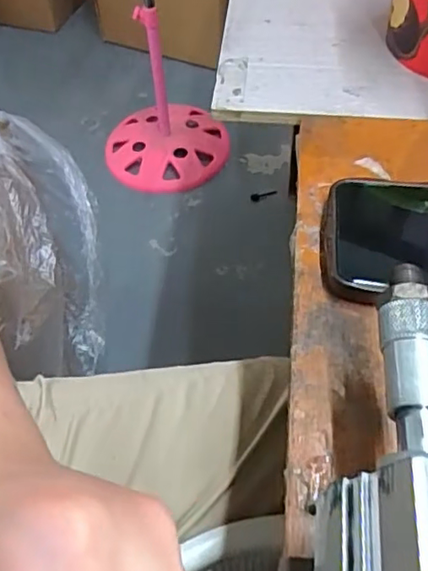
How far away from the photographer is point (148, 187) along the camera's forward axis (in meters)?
1.34

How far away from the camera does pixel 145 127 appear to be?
139.1 centimetres

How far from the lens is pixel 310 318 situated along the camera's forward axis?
1.007ft

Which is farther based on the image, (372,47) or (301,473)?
(372,47)

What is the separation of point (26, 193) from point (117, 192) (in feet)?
1.90

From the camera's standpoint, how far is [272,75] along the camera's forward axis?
0.43 metres

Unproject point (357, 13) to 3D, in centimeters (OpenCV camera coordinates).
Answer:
(12.1, -23.0, 46.5)

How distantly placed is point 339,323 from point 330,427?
0.05 metres

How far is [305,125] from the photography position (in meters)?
0.39

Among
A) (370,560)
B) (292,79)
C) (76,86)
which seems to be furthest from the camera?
(76,86)

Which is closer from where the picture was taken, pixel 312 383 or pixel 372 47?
pixel 312 383

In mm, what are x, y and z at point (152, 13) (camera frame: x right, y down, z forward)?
(-124, -547, 1090)

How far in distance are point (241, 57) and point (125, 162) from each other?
955 millimetres

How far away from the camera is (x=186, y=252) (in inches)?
48.82

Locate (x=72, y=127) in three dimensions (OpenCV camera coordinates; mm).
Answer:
(-396, -439, 1539)

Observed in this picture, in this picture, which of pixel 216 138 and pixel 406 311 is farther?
pixel 216 138

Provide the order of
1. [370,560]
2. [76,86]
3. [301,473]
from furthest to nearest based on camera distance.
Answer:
[76,86]
[301,473]
[370,560]

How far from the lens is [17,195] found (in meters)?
0.75

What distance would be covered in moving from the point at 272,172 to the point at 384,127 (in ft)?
3.19

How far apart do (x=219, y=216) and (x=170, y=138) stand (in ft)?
0.81

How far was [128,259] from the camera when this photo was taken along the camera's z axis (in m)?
1.25

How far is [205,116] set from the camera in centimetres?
139.3

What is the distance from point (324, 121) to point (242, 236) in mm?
868
